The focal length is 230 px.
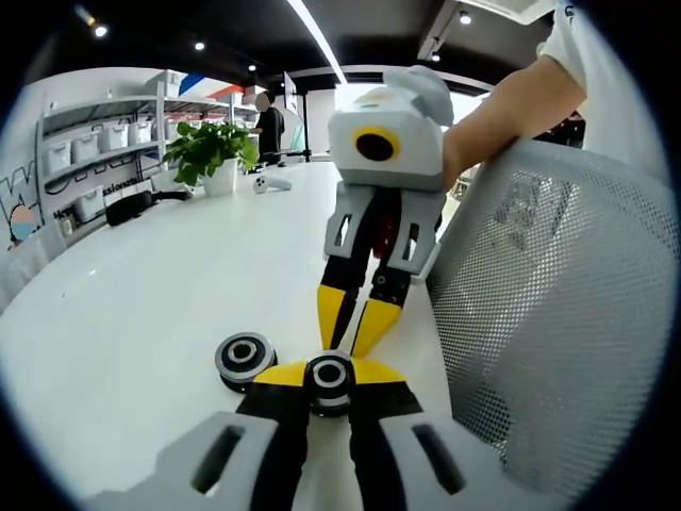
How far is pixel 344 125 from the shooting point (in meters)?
0.113

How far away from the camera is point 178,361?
0.440 feet

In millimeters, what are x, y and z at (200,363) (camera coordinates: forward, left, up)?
(137, 105, -81)

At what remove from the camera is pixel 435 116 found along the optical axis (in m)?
0.107

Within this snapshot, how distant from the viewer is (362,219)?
16.0 centimetres

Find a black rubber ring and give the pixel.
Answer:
(331, 398)

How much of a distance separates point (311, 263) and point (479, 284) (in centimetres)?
19.2

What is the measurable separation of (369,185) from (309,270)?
0.131 metres

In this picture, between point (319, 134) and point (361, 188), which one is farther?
point (319, 134)

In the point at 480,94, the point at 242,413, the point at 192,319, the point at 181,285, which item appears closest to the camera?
the point at 242,413

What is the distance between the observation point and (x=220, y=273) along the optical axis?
0.255 metres

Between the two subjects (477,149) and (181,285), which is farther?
(181,285)

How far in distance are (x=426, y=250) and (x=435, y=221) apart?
0.072 feet

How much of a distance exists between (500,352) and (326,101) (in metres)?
6.052

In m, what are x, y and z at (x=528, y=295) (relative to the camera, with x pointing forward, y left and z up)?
(0.132, -0.157, -0.030)

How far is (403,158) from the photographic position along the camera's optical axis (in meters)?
0.120

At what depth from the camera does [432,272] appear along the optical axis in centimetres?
25.4

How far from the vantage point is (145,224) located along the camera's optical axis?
19.68 inches
